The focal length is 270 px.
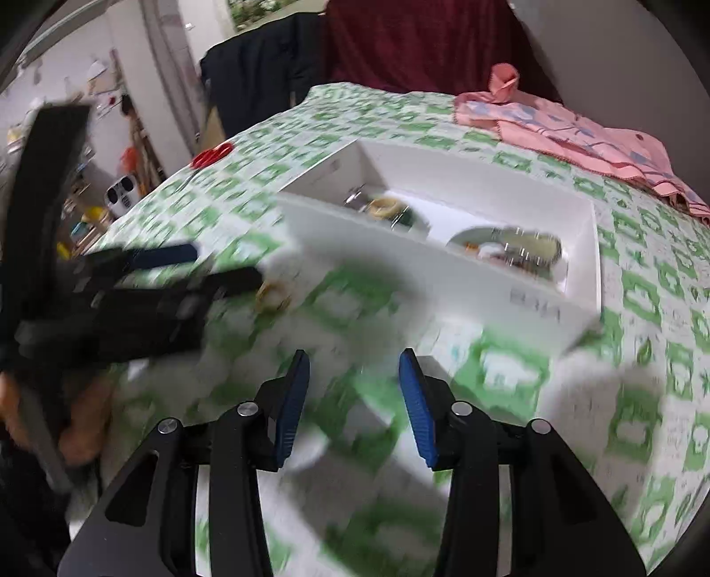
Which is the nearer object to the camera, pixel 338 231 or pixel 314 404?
pixel 314 404

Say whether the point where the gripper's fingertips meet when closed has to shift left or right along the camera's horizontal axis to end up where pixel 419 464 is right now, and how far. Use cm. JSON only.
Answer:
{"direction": "right", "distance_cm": 2.6}

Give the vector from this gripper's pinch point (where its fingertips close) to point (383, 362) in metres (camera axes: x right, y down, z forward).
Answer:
(0.013, -0.003, -0.003)

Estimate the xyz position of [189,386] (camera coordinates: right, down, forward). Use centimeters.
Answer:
(-9.3, 5.4, 12.9)

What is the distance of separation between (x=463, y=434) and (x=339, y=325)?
0.302 ft

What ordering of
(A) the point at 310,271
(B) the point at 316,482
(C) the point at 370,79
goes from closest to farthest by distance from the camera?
(B) the point at 316,482
(A) the point at 310,271
(C) the point at 370,79

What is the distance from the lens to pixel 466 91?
0.388m

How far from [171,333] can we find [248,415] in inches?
1.76

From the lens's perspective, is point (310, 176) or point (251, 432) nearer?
point (251, 432)

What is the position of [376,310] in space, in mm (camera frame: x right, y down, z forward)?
(13, 10, 146)

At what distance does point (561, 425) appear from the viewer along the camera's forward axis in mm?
87

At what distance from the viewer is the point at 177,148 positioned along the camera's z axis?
6.167 ft

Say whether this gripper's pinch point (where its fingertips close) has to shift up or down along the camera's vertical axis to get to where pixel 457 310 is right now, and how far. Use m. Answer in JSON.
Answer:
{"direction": "up", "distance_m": 0.028}

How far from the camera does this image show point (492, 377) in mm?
111

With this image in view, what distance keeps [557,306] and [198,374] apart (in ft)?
0.598

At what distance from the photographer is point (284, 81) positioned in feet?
2.209

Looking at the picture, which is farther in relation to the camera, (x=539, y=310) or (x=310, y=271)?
(x=310, y=271)

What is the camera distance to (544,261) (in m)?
0.126

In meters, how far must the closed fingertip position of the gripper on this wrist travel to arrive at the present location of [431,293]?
0.053

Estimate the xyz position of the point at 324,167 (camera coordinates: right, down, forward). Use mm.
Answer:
(-21, -90, 182)

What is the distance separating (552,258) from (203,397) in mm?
208

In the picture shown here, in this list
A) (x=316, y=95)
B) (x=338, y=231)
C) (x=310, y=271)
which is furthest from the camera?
(x=316, y=95)

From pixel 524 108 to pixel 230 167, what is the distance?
0.467m

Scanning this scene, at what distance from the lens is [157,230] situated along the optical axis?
257 millimetres

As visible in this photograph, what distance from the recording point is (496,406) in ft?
0.335

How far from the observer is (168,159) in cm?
187.4

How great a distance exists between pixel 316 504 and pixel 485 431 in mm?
75
